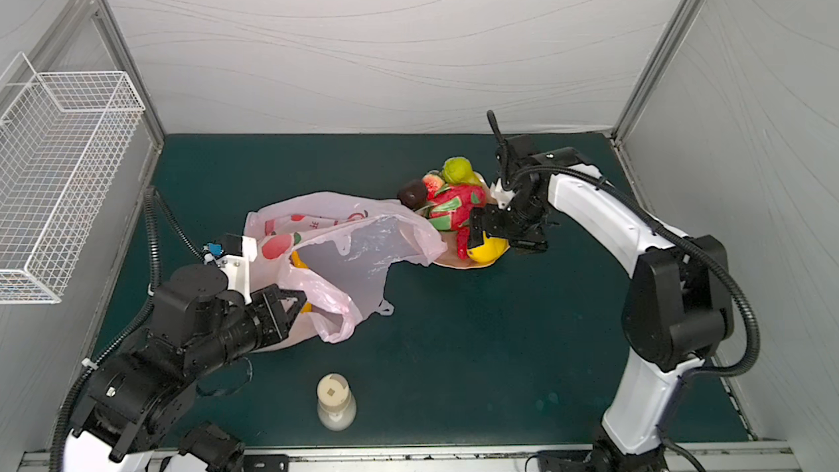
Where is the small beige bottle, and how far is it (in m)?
(337, 407), 0.737 m
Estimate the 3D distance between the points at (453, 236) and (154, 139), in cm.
79.6
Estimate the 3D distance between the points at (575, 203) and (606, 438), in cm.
33.6
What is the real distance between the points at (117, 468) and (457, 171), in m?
0.78
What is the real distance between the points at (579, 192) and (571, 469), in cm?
45.4
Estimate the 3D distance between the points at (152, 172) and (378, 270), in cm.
63.4
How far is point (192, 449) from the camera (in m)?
0.65
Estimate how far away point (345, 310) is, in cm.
68.3
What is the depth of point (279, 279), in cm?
66.8
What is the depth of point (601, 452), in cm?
66.9
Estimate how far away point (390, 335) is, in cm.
90.8
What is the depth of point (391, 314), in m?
0.88
